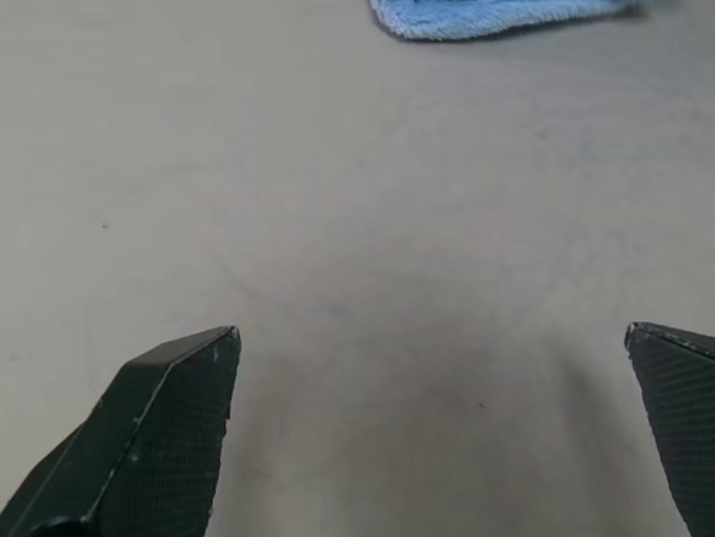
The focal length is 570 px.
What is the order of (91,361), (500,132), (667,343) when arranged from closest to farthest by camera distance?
(667,343) < (91,361) < (500,132)

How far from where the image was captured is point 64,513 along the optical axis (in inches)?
2.21

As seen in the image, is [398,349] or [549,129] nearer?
[398,349]

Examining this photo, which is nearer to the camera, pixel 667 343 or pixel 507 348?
pixel 667 343

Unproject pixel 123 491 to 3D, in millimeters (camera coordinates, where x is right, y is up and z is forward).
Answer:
(-25, -24, 61)

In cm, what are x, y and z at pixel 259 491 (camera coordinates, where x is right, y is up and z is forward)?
(-2.0, -4.7, 11.8)

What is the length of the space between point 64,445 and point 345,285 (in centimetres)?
9.4

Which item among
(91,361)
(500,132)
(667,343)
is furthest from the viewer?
(500,132)

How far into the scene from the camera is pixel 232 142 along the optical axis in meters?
0.18

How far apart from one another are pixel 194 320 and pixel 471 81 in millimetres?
132

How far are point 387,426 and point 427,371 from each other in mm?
18

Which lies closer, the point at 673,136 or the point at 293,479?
the point at 293,479

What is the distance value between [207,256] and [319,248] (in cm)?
3.0

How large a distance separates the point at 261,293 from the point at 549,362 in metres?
0.08

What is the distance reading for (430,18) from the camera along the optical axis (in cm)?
21.2

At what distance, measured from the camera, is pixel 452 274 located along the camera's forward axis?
0.514 feet

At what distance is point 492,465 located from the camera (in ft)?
0.41

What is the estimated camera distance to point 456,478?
0.12 m

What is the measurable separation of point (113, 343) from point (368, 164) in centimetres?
9.0

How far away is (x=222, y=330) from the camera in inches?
3.93

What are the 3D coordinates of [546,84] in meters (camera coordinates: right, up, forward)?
(0.069, 0.068, 0.210)

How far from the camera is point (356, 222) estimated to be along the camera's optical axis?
6.53 inches

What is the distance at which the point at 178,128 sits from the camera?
185mm
